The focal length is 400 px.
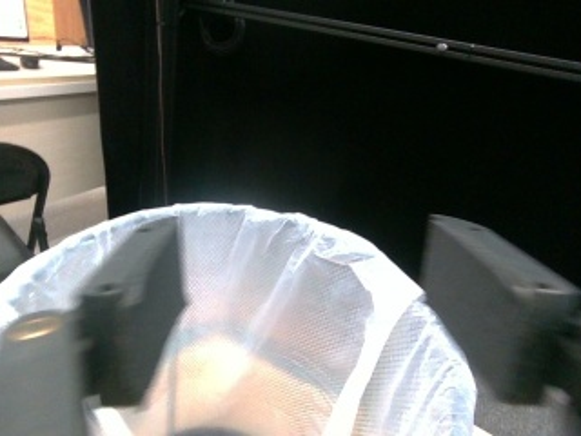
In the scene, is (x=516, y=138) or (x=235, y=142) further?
(x=235, y=142)

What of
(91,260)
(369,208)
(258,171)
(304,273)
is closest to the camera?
(91,260)

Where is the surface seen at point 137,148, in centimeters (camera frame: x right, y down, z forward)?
(-55.4, -25.2, 138.8)

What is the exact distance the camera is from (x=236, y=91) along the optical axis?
130.9 cm

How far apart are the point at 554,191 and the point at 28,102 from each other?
163.8cm

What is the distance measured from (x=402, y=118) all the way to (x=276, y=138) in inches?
15.95

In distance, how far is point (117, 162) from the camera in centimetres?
136.0

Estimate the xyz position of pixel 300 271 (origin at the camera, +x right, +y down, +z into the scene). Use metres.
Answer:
(0.007, 0.042, 0.310)

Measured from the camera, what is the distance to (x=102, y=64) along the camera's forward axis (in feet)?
3.838

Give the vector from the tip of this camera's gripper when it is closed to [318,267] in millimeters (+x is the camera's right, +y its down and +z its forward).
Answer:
(18, 30, 188)

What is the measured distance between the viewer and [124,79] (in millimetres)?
1241

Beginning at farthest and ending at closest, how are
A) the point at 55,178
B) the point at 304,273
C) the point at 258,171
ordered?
the point at 55,178 > the point at 258,171 > the point at 304,273

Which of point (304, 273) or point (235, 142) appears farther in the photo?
point (235, 142)

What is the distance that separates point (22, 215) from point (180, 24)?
86.9 centimetres

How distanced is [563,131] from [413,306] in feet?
3.049

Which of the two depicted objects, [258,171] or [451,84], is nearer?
[451,84]

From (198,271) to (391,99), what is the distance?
3.050 ft

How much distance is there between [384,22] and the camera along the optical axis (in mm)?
1044

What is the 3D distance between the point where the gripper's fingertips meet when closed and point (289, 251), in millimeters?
197

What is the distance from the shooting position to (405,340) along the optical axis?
24.1cm

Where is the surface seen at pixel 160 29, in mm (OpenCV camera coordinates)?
(-420, -607, 1244)

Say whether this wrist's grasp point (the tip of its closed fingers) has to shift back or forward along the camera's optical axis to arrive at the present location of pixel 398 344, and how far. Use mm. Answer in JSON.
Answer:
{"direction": "forward", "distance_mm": 130}

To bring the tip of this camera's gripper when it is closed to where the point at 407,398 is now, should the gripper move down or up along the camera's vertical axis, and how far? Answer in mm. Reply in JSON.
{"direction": "down", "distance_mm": 97}

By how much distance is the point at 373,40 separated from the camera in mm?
1055

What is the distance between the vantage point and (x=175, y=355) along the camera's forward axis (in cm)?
33.7

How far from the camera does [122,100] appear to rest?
4.159 ft

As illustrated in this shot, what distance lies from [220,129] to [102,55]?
0.434m
